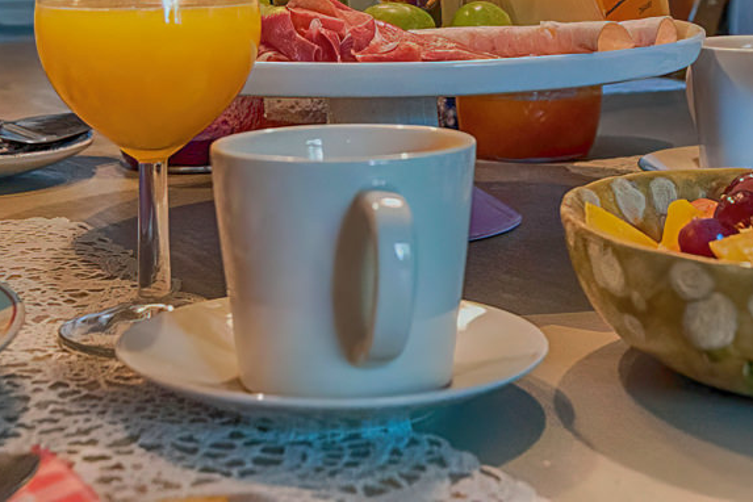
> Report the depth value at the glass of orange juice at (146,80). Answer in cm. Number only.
75
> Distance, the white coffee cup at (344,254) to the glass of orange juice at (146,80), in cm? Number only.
15
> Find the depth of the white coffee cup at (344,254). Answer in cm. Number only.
63
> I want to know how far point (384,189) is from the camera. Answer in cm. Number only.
63
